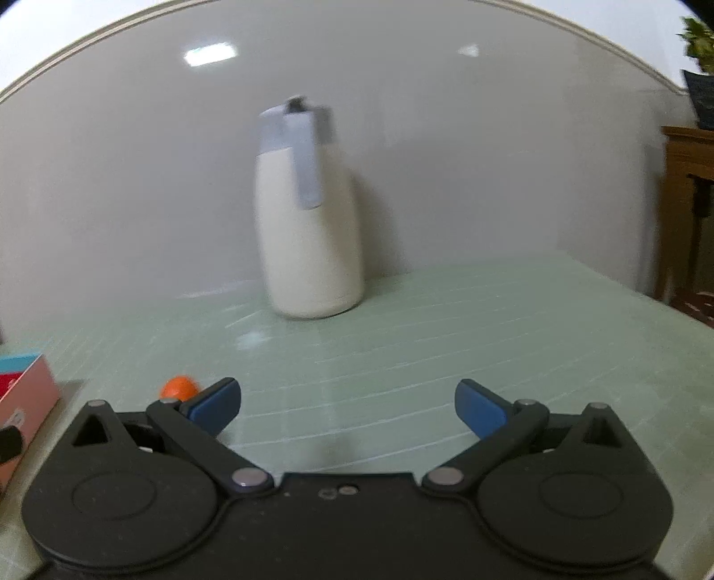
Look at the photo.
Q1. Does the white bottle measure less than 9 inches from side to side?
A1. Yes.

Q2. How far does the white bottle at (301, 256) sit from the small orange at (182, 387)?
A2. 8 inches.

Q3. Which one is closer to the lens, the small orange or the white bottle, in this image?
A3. The small orange.

